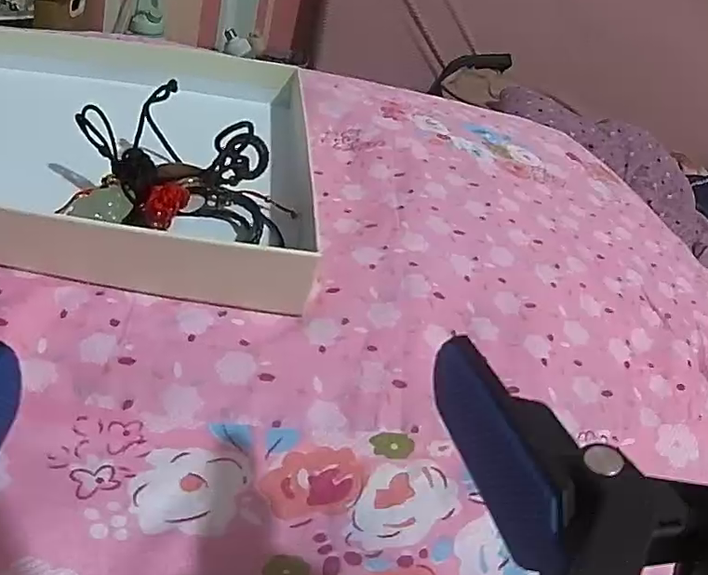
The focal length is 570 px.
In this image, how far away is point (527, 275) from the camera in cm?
30.9

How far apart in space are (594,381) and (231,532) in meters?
0.179

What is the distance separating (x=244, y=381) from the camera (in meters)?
0.210

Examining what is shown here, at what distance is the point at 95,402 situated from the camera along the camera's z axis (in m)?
0.182

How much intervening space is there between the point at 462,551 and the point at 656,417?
0.130 metres

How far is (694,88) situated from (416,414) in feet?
5.618

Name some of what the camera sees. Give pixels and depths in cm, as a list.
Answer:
- pendant (167, 167): 26.8 cm

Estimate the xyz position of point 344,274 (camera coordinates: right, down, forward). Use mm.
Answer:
(-4, -6, 278)

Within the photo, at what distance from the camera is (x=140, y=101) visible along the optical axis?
1.233 ft

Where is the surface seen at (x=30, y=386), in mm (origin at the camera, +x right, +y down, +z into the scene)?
(-110, 39, 176)

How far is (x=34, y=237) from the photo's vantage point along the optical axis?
20.8cm

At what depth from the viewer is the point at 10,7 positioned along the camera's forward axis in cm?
79.6

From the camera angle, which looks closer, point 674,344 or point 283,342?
point 283,342

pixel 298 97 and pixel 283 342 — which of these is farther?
pixel 298 97

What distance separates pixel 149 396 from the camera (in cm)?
19.2

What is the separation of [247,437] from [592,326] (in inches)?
7.49

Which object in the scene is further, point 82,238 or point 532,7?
point 532,7

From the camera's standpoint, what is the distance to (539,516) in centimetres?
7.9
